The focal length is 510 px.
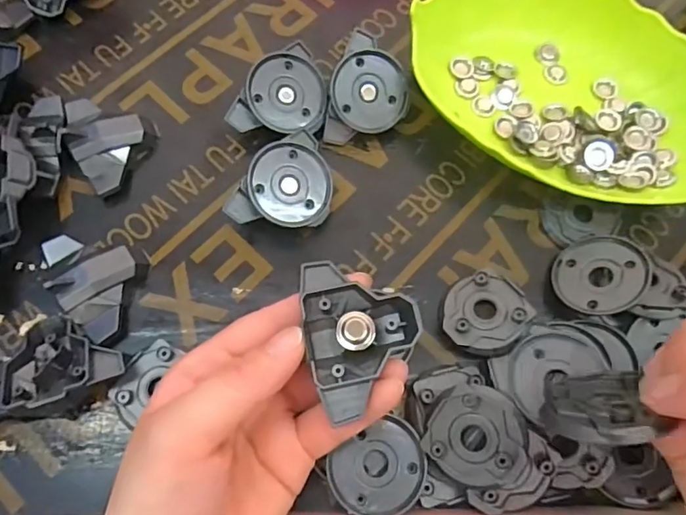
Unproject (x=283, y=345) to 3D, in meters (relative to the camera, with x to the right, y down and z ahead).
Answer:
(-0.021, 0.031, 0.183)

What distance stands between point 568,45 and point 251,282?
0.741 ft

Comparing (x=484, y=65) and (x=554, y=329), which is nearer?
(x=554, y=329)

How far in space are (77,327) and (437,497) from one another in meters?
0.184

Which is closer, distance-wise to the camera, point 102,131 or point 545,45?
point 102,131

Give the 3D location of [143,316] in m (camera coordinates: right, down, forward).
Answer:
(-0.098, 0.029, 0.253)

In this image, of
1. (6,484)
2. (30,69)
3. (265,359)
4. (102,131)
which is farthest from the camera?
(30,69)

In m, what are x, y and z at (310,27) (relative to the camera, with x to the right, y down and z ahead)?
(-0.020, -0.139, 0.312)

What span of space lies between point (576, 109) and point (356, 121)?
4.84 inches

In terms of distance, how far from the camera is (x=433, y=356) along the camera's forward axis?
0.812 feet

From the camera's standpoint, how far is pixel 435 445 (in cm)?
21.7

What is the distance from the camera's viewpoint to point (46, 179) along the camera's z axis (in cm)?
26.3

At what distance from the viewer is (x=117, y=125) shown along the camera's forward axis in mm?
270

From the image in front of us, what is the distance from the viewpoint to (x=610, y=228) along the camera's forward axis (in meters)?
0.269

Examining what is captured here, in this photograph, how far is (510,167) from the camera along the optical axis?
0.280m

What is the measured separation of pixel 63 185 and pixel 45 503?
0.152 metres

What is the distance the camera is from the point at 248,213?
0.254 metres

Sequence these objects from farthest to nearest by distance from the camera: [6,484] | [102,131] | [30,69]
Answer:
[30,69], [102,131], [6,484]

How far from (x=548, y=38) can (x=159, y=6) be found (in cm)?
23.2

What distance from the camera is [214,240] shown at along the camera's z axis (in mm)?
264

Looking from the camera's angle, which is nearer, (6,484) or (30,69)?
(6,484)

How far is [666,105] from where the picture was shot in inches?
11.14
